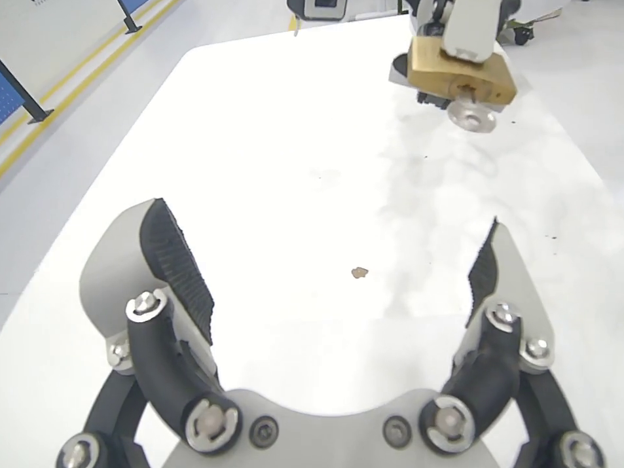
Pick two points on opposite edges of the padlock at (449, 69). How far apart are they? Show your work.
True span ~ 4.7 cm
Edge pixels: (406, 58), (517, 87)
Apparent span = sqrt((517 - 406)**2 + (87 - 58)**2) = 115 px
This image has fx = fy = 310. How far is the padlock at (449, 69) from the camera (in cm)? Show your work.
Distance from the camera = focal length * true span / apparent span = 310 * 4.7 / 115 = 12.7 cm
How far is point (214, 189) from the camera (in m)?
0.36
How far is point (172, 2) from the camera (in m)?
3.24
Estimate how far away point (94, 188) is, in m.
0.40
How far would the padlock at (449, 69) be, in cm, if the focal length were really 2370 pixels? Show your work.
Distance from the camera = focal length * true span / apparent span = 2370 * 4.7 / 115 = 96.9 cm
